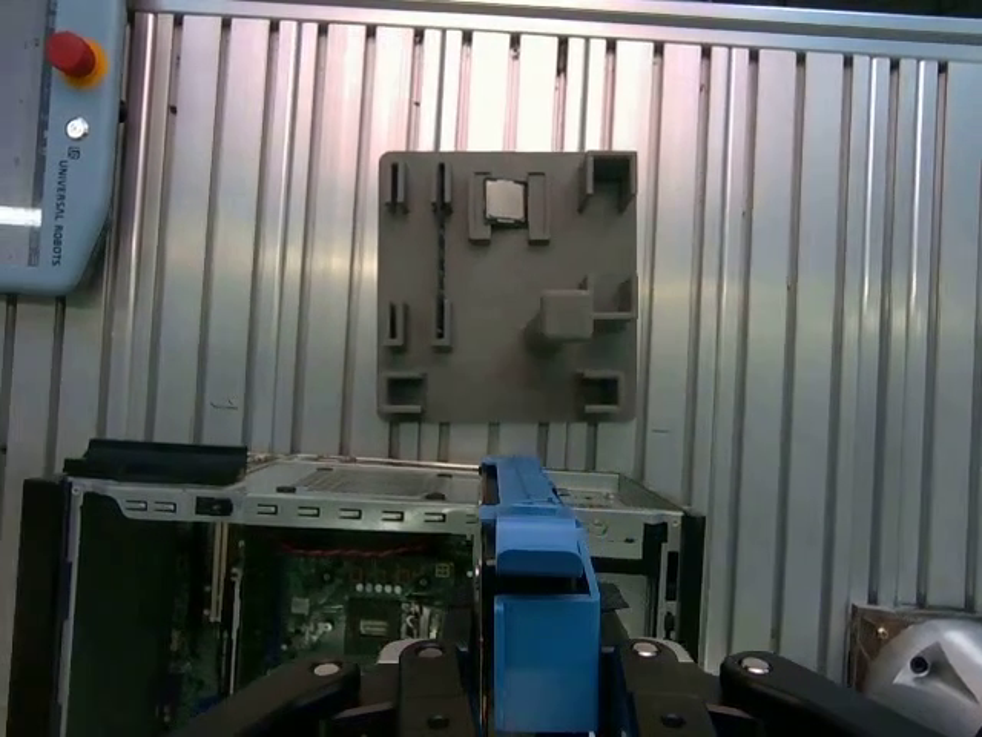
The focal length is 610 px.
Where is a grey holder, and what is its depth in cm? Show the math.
Position in the image: (510, 249)
Opposite edges: (507, 154), (507, 419)
Apparent size = 419 - 154 = 265 px
True size: about 21.2 cm
Distance from the camera = focal length * true size / apparent size = 610 * 21.2 / 265 = 48.8 cm
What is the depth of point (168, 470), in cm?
33.8
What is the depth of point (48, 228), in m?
0.454
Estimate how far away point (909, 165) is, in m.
0.499
